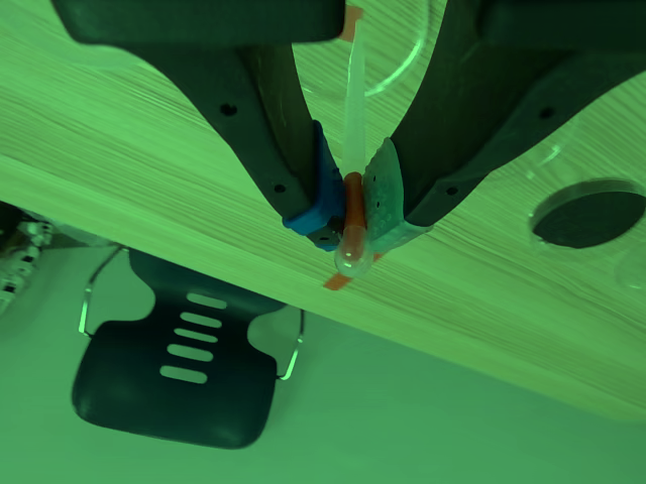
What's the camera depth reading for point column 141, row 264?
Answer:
Around 1.003 m.
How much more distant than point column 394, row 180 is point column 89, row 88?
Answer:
Around 0.174 m.
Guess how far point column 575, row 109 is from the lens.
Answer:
Around 0.061 m.
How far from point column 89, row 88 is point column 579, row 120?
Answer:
Around 0.334 m.
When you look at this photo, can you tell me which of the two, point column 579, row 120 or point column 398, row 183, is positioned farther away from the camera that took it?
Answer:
Point column 579, row 120.
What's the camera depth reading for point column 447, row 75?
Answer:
Around 0.082 m.
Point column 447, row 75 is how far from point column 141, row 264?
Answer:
Around 1.040 m.
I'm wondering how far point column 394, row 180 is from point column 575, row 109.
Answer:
Around 0.045 m.
